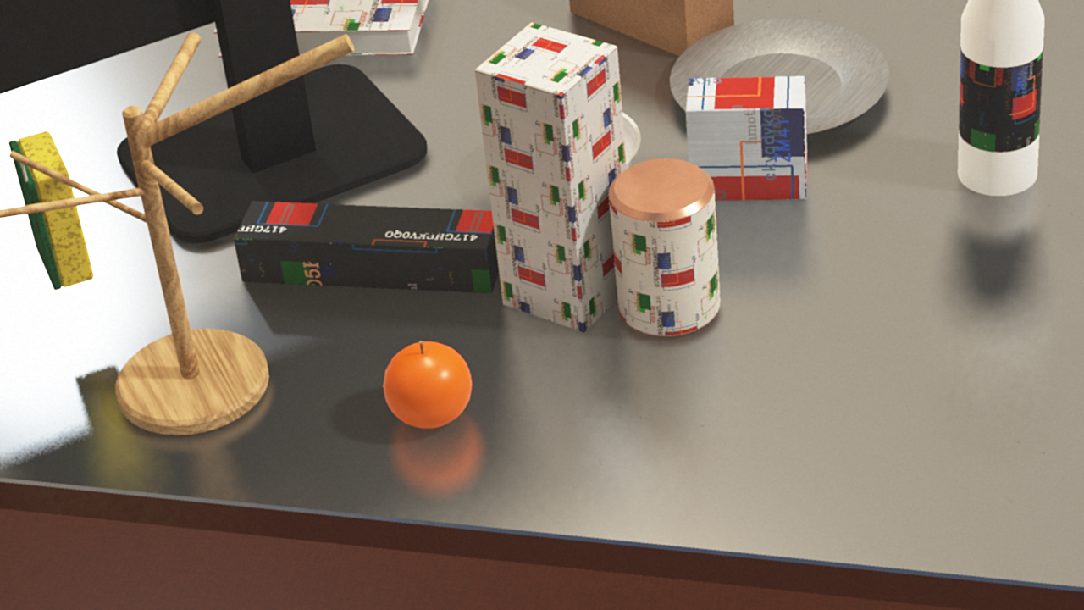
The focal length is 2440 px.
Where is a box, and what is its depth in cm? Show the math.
Position in the image: (749, 135)
Edges: (745, 77), (747, 199)
Span in the image = √((747 - 745)² + (199 - 77)²) = 122 px
Actual span ≈ 9.4 cm
Depth = focal length · actual span / span in the image = 2440 · 9.4 / 122 = 188.0 cm
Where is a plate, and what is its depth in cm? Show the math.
Position in the image: (793, 50)
Edges: (683, 52), (884, 90)
Span in the image = √((884 - 683)² + (90 - 52)²) = 205 px
Actual span ≈ 17.5 cm
Depth = focal length · actual span / span in the image = 2440 · 17.5 / 205 = 208.3 cm
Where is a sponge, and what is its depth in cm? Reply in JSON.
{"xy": [52, 225], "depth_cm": 174.0}
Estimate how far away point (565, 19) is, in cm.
211.5
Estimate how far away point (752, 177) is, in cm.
186.5
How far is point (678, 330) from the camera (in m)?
1.75
